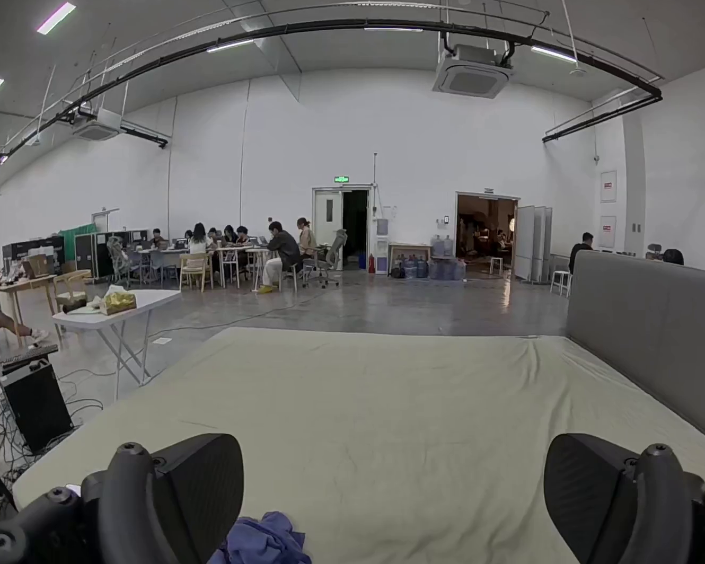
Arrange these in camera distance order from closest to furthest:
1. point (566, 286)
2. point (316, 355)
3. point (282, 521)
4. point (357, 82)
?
point (282, 521) → point (316, 355) → point (566, 286) → point (357, 82)

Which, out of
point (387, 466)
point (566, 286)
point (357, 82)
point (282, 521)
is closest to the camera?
point (282, 521)

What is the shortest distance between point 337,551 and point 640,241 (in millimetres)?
8787

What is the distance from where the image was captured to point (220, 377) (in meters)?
1.087

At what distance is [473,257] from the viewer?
7.748 metres

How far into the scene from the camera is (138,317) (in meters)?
3.505

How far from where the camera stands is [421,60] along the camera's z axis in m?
5.885

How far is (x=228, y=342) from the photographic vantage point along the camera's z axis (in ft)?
4.785

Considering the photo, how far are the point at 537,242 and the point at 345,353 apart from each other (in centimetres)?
628.9

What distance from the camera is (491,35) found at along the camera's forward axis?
272.0 cm

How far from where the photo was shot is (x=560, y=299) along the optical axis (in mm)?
4602

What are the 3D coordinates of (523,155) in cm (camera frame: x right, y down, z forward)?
(428.6, -333.6, 646.4)

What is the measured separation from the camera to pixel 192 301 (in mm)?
4422

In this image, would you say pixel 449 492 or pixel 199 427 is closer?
pixel 449 492

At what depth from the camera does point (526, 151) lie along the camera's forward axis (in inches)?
253.67

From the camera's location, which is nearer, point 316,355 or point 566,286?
point 316,355

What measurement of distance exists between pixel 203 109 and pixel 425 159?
632.3 centimetres

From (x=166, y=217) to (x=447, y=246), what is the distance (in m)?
7.702

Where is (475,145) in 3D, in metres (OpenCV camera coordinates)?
(2.960, -3.437, 6.587)

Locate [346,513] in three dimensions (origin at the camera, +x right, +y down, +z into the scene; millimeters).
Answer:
(-27, 467, 494)

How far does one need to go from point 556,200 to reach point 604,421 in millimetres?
7854

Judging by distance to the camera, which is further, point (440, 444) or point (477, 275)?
point (477, 275)

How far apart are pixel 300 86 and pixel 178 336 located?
22.457 ft
